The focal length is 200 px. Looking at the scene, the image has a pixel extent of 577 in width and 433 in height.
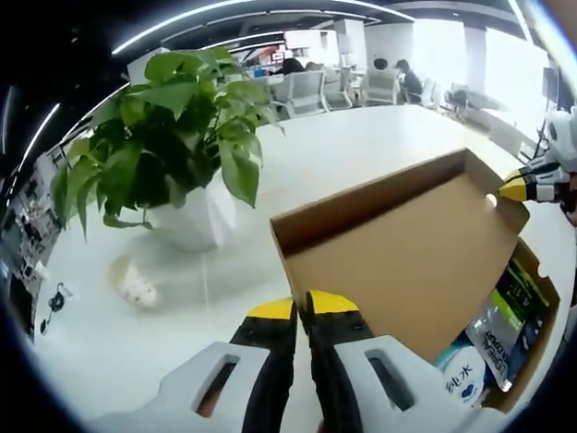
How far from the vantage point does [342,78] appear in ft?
7.72

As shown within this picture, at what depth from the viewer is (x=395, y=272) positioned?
5.65 inches

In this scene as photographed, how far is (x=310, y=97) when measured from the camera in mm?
1824

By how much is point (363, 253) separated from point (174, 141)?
219 mm

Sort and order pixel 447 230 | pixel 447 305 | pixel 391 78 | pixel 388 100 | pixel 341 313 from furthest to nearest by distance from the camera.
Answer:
pixel 388 100 → pixel 391 78 → pixel 447 230 → pixel 447 305 → pixel 341 313

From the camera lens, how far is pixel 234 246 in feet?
1.07

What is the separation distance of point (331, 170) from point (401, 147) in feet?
0.84

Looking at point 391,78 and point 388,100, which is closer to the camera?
point 391,78

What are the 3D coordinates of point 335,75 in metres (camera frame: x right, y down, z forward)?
(0.589, -1.809, 1.986)

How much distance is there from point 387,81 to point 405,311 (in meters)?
3.11

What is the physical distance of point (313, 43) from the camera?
2.18 metres

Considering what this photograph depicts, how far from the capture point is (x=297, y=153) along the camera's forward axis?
0.53 m

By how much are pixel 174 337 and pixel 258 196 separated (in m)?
0.32

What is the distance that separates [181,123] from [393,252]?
0.821 ft

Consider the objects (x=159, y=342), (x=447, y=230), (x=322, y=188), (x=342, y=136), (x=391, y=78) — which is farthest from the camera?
(x=391, y=78)

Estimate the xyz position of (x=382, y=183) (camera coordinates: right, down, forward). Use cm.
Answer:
(8.2, -2.9, 15.6)

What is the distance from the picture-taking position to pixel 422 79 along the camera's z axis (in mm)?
2052

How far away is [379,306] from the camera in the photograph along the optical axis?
130 mm

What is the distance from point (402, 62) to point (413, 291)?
3625mm

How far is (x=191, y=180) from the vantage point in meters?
0.22

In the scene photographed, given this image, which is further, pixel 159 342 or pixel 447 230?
pixel 159 342

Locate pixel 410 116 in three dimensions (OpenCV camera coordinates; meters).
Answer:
(0.563, -0.460, 0.693)

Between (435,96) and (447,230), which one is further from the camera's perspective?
(435,96)
